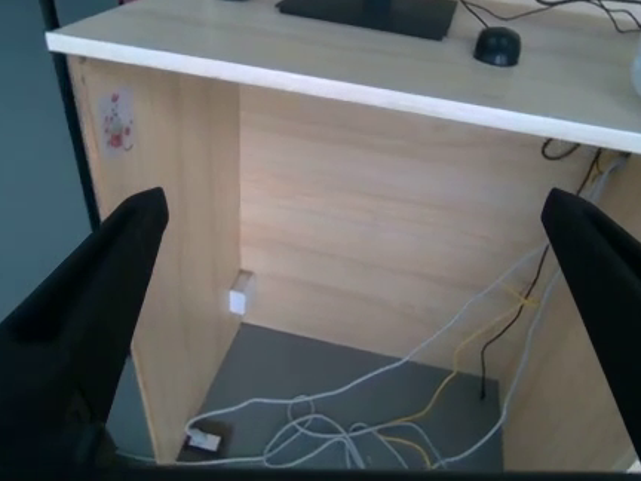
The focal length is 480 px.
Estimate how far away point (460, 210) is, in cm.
101.1
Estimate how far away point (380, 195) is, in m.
1.030
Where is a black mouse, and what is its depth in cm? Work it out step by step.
Pixel: (499, 40)
Endpoints: (475, 46), (520, 46)
Size in the image = 520 − 475 = 45 px
Actual size ≈ 4.9 cm
Depth = focal length × actual size ÷ size in the image = 480 × 4.9 ÷ 45 = 52.3 cm
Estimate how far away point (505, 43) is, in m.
0.536
